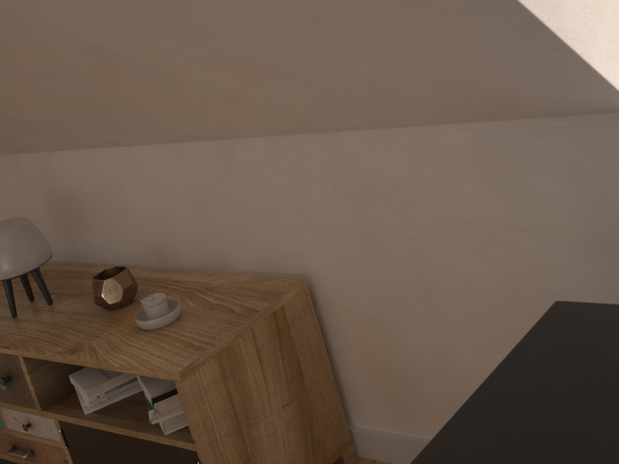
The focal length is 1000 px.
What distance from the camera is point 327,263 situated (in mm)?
3039

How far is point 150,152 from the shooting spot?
10.9 ft

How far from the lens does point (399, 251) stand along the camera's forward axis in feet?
9.33

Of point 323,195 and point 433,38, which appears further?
point 323,195

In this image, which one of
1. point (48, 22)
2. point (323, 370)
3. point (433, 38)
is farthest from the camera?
point (323, 370)

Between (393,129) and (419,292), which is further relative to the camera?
(419,292)

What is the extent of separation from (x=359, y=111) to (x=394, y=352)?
2.64ft

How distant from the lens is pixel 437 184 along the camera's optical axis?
8.74 feet

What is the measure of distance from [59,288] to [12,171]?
0.58m

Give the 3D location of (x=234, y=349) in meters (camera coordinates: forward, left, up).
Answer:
(2.84, 0.21, -0.32)

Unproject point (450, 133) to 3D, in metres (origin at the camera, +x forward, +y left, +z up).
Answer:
(2.57, -0.36, 0.25)

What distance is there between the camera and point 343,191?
2.87 m

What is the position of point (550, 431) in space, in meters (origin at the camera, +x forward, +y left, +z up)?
(1.48, -0.34, -0.28)

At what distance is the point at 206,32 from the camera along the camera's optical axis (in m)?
2.24

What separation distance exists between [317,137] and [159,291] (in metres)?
0.82

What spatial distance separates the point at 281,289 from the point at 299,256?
126 mm

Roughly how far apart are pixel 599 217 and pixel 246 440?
1166mm

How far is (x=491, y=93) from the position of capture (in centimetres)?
229

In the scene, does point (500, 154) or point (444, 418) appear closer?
point (500, 154)

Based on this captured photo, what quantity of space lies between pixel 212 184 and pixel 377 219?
2.06 feet

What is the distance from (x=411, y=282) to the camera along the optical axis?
2.87 meters

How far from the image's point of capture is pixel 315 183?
293 centimetres

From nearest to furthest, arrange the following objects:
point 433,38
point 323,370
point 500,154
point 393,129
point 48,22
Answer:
1. point 433,38
2. point 48,22
3. point 500,154
4. point 393,129
5. point 323,370
